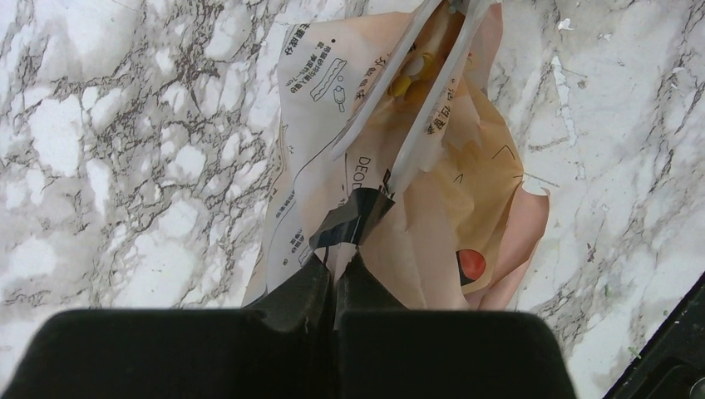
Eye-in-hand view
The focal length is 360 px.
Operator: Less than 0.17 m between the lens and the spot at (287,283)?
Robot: Yes.
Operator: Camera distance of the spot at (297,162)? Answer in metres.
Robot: Approximately 0.137 m.
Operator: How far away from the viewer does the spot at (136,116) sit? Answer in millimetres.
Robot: Approximately 250 mm.
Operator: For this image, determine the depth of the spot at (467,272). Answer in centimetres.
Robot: Approximately 15.5 cm.
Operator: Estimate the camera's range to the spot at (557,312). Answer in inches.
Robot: Approximately 10.4 in.
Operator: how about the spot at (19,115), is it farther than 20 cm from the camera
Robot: Yes.
